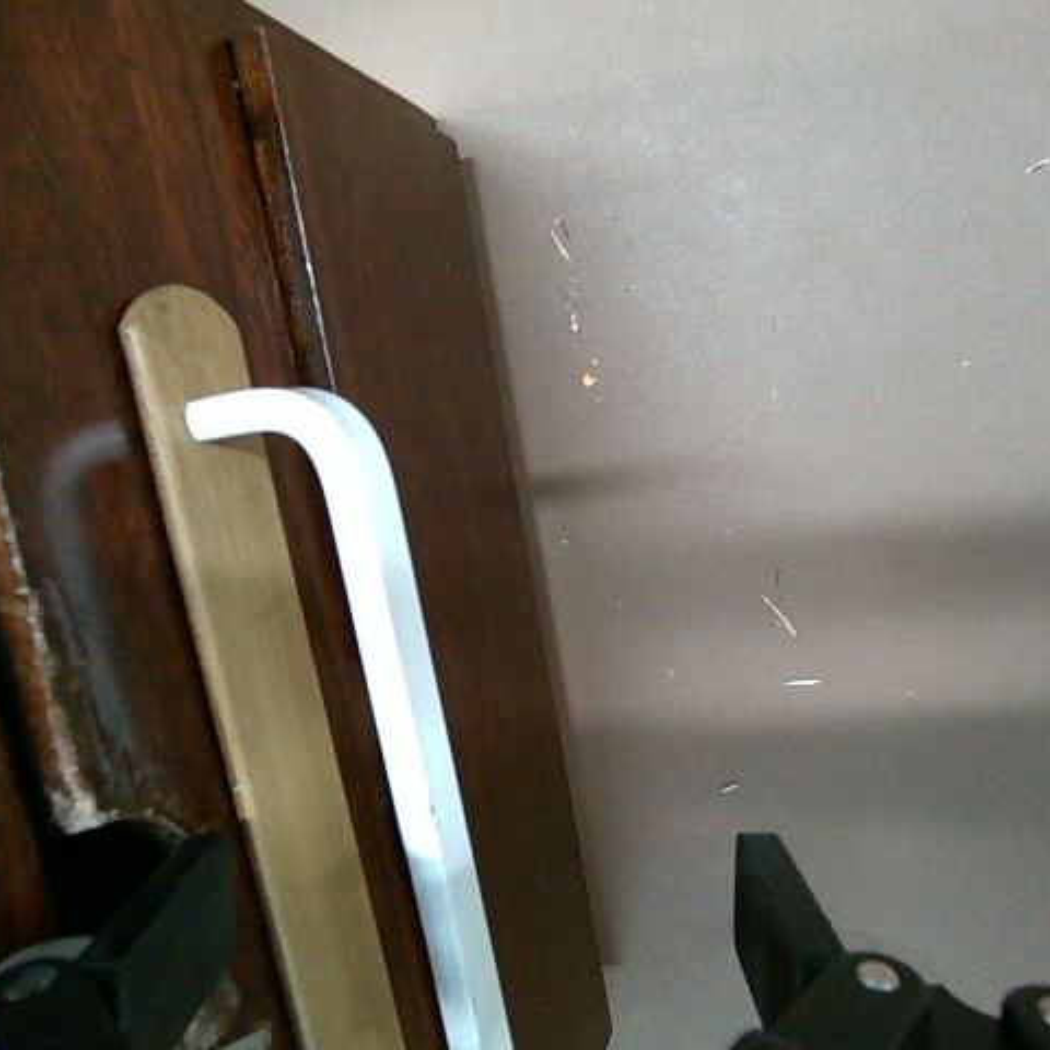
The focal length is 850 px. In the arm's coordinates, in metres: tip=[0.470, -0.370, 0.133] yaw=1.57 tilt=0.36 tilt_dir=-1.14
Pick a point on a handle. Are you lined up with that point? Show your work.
Handle: pixel (475, 930)
Going straight down, the gripper lands at: (487, 855)
Offset right in the image ≈ -0.001 m
Offset up in the image ≈ -0.012 m
Image right, in the arm's axes = (cos(yaw), sin(yaw)) = (cos(1.57), sin(1.57)) = (0.001, 1.000)
Image up, in the arm's axes = (-sin(yaw), cos(yaw)) = (-1.000, 0.001)
Move = offset right × image right + offset up × image up = -0.001 × (0.001, 1.000) + (-0.012) × (-1.000, 0.001) = (0.012, -0.001) m
Goal = tip + move = (0.470, -0.370) + (0.012, -0.001) = (0.482, -0.371) m
Distance to move = √(0.012² + (-0.001)²) = 0.012 m
Lined up (within 0.02 m)? 0.012 < 0.02, so yes
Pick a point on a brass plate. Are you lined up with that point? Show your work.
Brass plate: pixel (248, 657)
Going straight down, the gripper lands at: (487, 855)
Offset right in the image ≈ -0.042 m
Offset up in the image ≈ 0.041 m
Image right, in the arm's axes = (cos(yaw), sin(yaw)) = (cos(1.57), sin(1.57)) = (0.001, 1.000)
Image up, in the arm's axes = (-sin(yaw), cos(yaw)) = (-1.000, 0.001)
Move = offset right × image right + offset up × image up = -0.042 × (0.001, 1.000) + 0.041 × (-1.000, 0.001) = (-0.041, -0.042) m
Goal = tip + move = (0.470, -0.370) + (-0.041, -0.042) = (0.429, -0.412) m
Distance to move = √((-0.041)² + (-0.042)²) = 0.059 m
Lined up (within 0.02 m)? 0.059 ≥ 0.02, so no
